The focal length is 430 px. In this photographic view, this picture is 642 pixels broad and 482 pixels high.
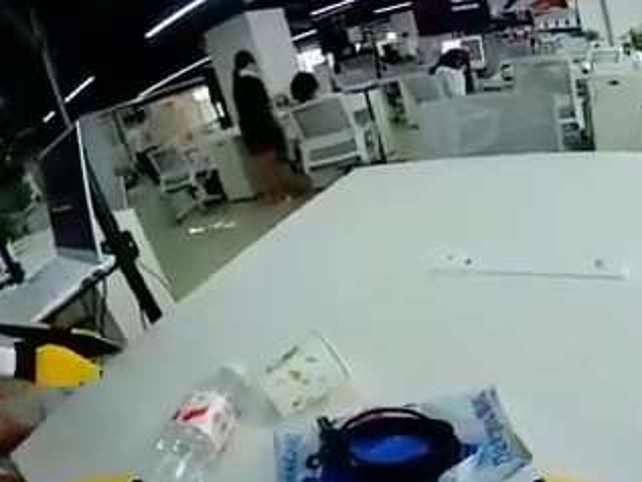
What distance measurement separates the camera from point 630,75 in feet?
7.546

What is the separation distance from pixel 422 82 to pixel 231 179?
2.597m

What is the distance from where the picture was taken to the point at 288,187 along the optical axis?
13.769 feet

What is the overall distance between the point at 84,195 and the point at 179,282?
2616 millimetres

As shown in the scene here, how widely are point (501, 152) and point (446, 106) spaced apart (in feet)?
0.721

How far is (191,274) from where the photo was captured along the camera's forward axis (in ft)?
10.644

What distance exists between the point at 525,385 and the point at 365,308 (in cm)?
26.3

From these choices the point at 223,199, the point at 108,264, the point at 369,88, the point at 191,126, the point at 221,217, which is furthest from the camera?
the point at 191,126

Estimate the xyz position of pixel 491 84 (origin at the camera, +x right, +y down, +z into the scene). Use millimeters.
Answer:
(1339, -1290, 3081)

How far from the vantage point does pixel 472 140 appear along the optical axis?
47.53 inches

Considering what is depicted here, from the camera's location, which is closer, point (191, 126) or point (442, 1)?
point (442, 1)

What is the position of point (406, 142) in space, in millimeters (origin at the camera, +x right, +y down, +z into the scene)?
(992, -1174, 4902)

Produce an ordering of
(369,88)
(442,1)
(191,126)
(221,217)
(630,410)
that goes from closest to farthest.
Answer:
(630,410)
(442,1)
(369,88)
(221,217)
(191,126)

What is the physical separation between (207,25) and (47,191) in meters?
5.247

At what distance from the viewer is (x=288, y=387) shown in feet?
1.340

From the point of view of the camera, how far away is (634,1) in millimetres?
3876

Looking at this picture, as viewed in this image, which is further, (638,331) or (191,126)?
(191,126)

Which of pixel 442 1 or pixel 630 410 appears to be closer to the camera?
pixel 630 410

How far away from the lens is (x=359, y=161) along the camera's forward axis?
10.472ft

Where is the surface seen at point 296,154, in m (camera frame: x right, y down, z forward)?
(-0.208, -0.745, 3.639)

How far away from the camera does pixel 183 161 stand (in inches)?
189.02

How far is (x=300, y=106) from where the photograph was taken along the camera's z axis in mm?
3119

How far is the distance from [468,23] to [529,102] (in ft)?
8.013
